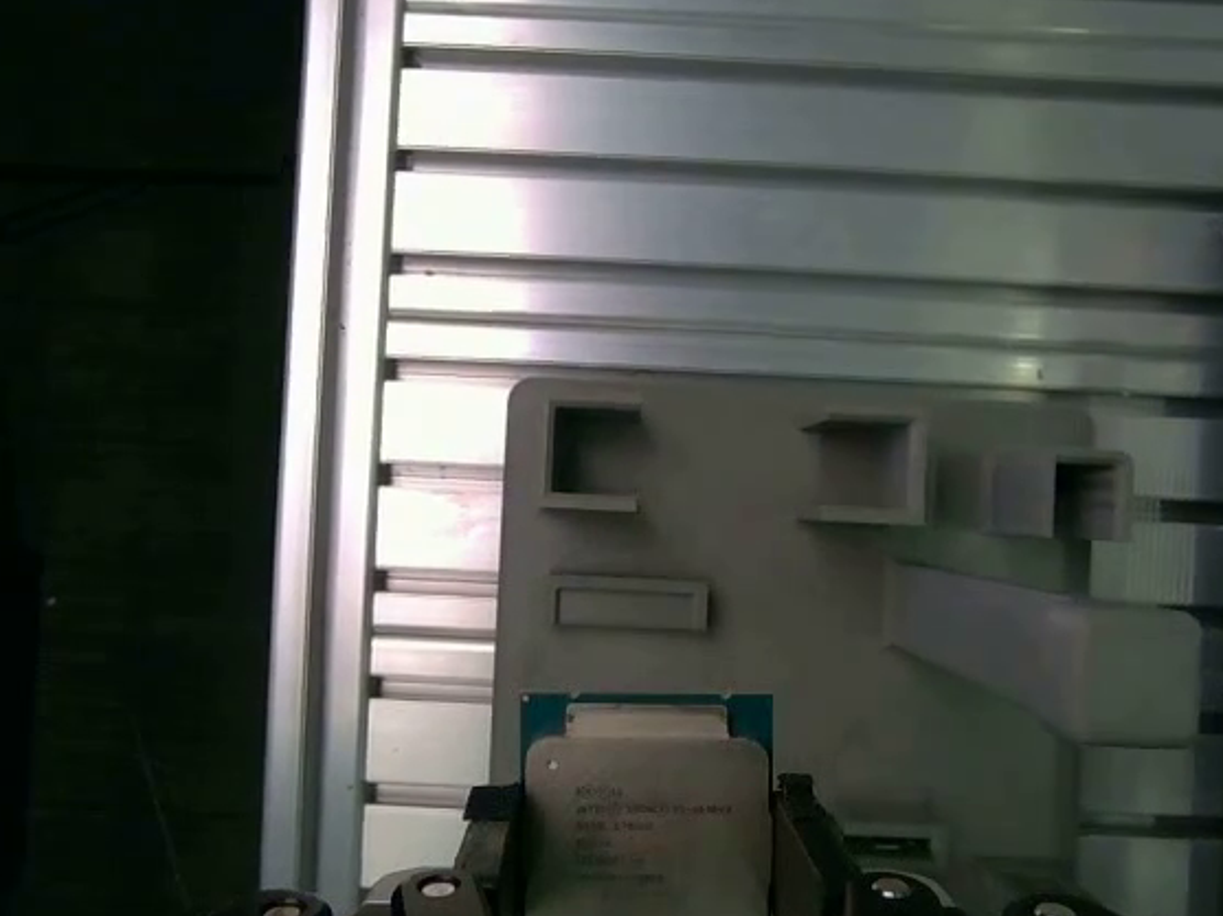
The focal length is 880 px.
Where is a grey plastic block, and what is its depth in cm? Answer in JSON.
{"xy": [1107, 673], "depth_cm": 18.0}
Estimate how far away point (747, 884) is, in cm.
14.9
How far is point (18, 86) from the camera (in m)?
1.16
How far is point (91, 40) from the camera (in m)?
1.16
